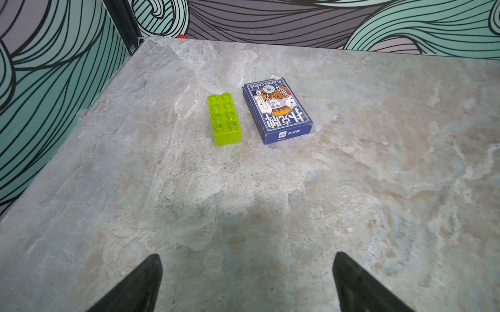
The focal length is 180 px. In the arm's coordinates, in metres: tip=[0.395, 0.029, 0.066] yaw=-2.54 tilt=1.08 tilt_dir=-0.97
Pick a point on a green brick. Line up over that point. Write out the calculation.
Green brick: pixel (226, 129)
Going straight down, the gripper lands at: (246, 269)
Error right in the image ≈ -0.024 m
Error up in the image ≈ 0.127 m
Image right, in the arm's axes = (cos(yaw), sin(yaw)) = (cos(-2.54), sin(-2.54)) = (-0.824, -0.566)
Image up, in the arm's axes = (-sin(yaw), cos(yaw)) = (0.566, -0.824)
Move = error right × image right + error up × image up = -0.024 × (-0.824, -0.566) + 0.127 × (0.566, -0.824) = (0.092, -0.091) m
New position = tip + move = (0.395, 0.029) + (0.092, -0.091) = (0.487, -0.062) m
Length of the move = √(0.092² + (-0.091)²) = 0.129 m
Lined up before moving (within 0.02 m)? 0.129 ≥ 0.02, so no
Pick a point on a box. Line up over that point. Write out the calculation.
Box: pixel (282, 119)
Going straight down, the gripper lands at: (246, 269)
Error right in the image ≈ 0.042 m
Error up in the image ≈ 0.142 m
Image right, in the arm's axes = (cos(yaw), sin(yaw)) = (cos(-2.54), sin(-2.54)) = (-0.824, -0.566)
Image up, in the arm's axes = (-sin(yaw), cos(yaw)) = (0.566, -0.824)
Move = error right × image right + error up × image up = 0.042 × (-0.824, -0.566) + 0.142 × (0.566, -0.824) = (0.046, -0.141) m
New position = tip + move = (0.395, 0.029) + (0.046, -0.141) = (0.441, -0.112) m
Length of the move = √(0.046² + (-0.141)²) = 0.148 m
Lined up before moving (within 0.02 m)? 0.148 ≥ 0.02, so no
